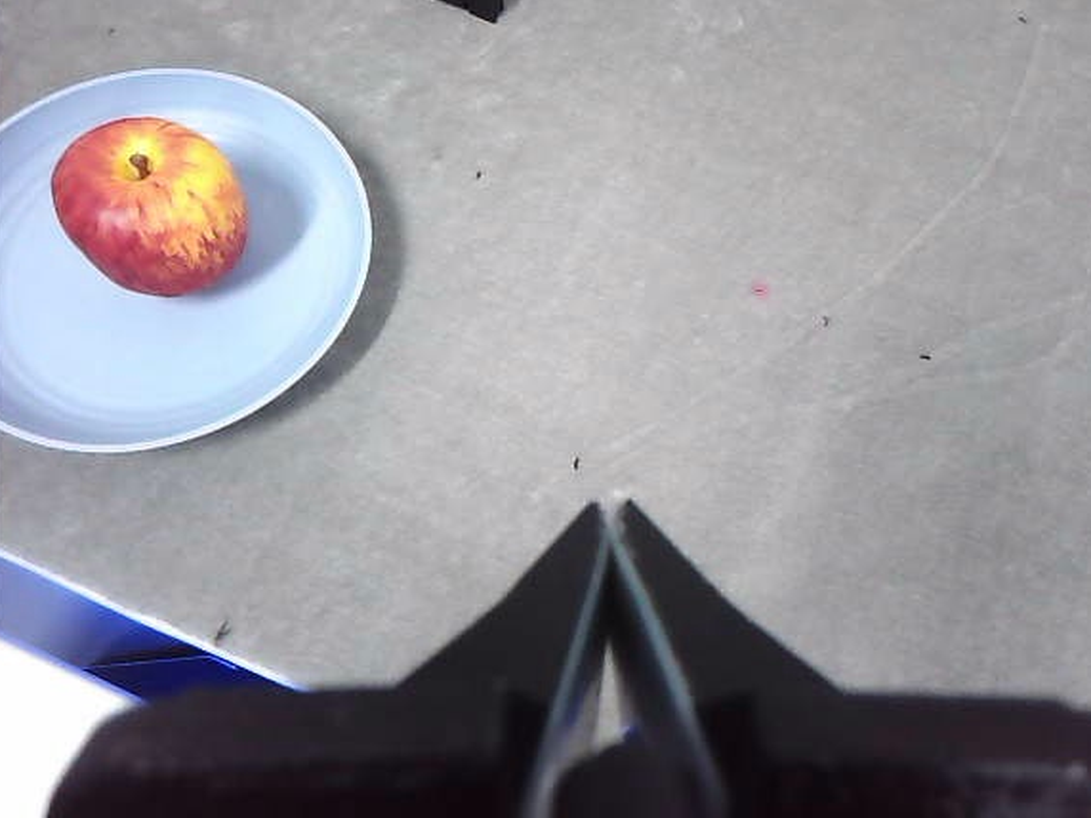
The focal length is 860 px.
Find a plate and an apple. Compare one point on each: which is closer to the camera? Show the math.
Plate: pixel (105, 368), depth ≈ 39.1 cm
Apple: pixel (147, 197), depth ≈ 34.9 cm
Compare the depths: 34.9 < 39.1
Answer: apple
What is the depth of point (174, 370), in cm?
39.4
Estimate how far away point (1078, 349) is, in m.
0.441
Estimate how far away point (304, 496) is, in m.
0.378
